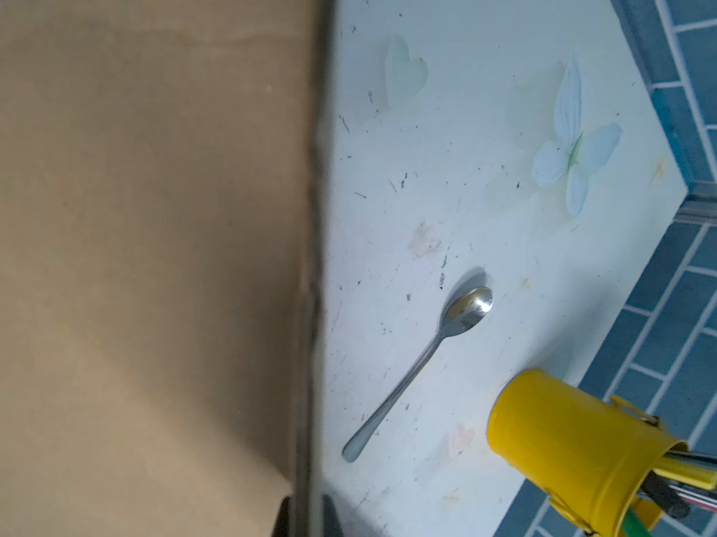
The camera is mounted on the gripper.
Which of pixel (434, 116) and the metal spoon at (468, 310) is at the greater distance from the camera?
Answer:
The metal spoon at (468, 310).
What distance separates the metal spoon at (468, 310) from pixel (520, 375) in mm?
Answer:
132 mm.
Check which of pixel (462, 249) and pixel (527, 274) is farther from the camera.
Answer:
Pixel (527, 274).
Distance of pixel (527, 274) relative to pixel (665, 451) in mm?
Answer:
154 mm.
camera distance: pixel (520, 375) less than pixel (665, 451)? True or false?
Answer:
False.
